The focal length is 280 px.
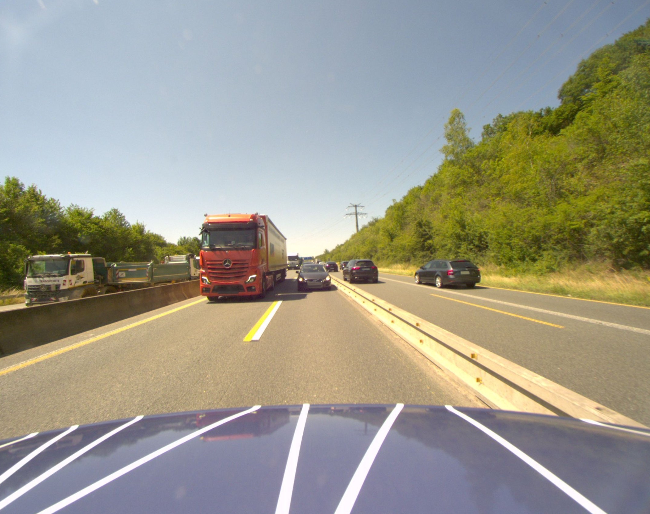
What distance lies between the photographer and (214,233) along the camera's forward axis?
11.3m

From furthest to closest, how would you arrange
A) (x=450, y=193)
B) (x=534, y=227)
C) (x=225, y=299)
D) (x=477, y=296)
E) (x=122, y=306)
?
(x=450, y=193) > (x=534, y=227) > (x=225, y=299) > (x=477, y=296) > (x=122, y=306)

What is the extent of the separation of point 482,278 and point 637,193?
9.05 metres

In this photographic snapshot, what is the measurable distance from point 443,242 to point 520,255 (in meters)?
9.92

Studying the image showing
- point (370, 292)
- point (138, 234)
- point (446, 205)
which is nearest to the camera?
point (370, 292)

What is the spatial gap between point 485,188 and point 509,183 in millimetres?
8067

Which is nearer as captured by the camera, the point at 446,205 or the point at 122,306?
the point at 122,306

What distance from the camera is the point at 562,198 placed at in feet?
60.8

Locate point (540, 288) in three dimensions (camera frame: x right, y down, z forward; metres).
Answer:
(9.13, 1.39, 12.50)

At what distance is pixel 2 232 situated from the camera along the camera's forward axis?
94.7ft

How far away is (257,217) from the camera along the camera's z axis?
11.6 meters

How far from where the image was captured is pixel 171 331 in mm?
6853

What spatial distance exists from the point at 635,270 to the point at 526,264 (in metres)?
4.82

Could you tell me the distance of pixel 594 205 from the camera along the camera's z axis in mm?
15229

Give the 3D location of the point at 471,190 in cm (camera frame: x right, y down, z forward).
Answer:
(1414, -637, 2846)

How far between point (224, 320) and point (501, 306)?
29.2ft

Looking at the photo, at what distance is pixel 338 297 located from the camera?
41.6 ft

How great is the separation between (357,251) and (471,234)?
49800 mm

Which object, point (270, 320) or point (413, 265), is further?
point (413, 265)

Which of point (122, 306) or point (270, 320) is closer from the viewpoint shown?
point (270, 320)

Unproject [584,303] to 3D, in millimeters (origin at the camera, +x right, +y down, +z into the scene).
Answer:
(8376, 1535, 9624)

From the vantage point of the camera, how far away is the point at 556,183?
18668 mm

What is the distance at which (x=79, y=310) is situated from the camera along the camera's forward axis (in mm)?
6800
